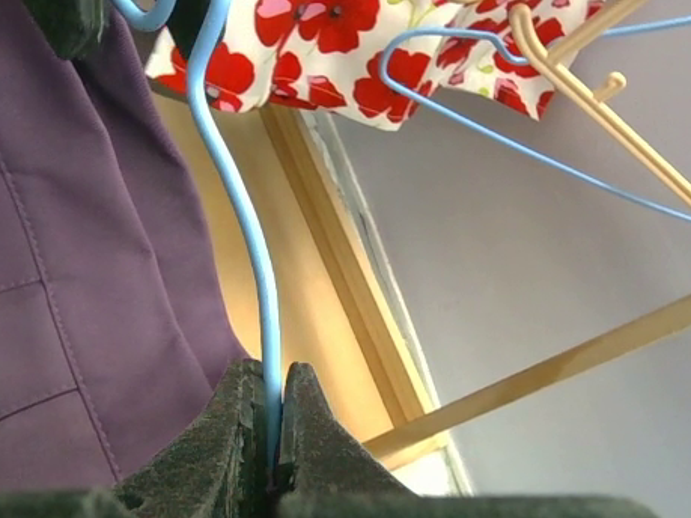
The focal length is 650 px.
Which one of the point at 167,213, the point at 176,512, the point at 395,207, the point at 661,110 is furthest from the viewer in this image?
the point at 395,207

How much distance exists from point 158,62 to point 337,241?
0.391 m

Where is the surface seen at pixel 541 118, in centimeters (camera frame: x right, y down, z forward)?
(19.0, -13.7, 65.9)

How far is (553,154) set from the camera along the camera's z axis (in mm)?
671

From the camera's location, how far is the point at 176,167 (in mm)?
247

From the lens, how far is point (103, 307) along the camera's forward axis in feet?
0.687

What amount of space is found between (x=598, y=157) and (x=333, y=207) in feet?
0.896

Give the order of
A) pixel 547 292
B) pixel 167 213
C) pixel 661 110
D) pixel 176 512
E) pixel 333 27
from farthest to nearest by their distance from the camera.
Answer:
pixel 547 292
pixel 661 110
pixel 333 27
pixel 167 213
pixel 176 512

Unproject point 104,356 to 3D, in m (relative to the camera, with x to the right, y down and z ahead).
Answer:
(-0.077, 0.031, 0.203)

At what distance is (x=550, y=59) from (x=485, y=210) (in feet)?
1.379

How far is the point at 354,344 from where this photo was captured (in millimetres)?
706

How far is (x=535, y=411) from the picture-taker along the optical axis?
68.4 cm

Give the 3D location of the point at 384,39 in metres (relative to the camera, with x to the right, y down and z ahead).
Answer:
(0.027, -0.155, 0.476)

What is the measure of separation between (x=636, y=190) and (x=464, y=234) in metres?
0.193

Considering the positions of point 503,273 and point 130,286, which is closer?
point 130,286

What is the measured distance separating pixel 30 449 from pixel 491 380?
601 mm

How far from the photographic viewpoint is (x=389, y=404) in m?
0.688

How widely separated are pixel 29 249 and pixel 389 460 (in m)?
0.422

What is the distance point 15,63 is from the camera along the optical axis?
207mm

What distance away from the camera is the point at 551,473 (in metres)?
0.670

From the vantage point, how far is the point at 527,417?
0.692m

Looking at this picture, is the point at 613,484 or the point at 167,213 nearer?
the point at 167,213

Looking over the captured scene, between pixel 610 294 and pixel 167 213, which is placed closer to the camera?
pixel 167 213
